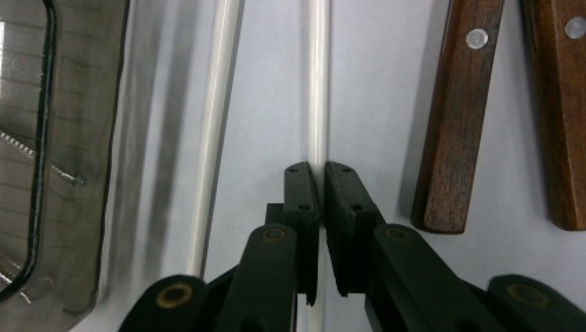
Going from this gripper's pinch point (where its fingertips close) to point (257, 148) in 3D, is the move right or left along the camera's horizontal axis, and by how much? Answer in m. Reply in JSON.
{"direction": "left", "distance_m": 0.022}

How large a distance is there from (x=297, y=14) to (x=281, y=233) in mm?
74

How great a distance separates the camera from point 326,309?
0.347 feet

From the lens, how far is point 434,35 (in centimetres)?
9.8

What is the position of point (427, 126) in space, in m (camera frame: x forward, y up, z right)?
(0.100, 0.013, 0.045)

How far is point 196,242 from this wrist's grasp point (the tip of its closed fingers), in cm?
5.2

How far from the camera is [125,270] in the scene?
0.400ft

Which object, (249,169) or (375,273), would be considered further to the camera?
(249,169)

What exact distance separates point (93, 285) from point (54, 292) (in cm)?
2.0

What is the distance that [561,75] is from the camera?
0.287 feet

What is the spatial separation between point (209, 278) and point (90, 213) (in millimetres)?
48

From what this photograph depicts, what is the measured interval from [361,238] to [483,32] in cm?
7.2

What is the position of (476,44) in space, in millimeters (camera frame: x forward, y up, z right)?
(89, 37, 55)

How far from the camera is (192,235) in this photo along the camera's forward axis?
117 mm

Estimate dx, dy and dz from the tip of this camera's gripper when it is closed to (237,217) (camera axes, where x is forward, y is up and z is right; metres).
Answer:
(0.000, -0.012, -0.031)

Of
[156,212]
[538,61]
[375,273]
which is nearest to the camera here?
[375,273]

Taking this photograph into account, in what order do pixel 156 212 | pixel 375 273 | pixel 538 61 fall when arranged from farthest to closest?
1. pixel 156 212
2. pixel 538 61
3. pixel 375 273

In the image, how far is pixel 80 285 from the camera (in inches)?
4.29

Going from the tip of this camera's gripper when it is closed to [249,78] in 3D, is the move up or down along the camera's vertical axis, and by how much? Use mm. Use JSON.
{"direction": "up", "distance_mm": 39}

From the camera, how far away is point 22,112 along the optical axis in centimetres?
11.6

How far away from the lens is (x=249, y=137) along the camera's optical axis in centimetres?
10.9

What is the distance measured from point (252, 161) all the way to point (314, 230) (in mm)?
46

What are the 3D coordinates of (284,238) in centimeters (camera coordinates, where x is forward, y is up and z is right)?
(6.8, -1.6, -0.2)

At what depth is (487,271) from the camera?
106 millimetres

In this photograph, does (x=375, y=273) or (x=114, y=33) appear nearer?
(x=375, y=273)

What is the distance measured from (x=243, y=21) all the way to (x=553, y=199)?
11.9 cm
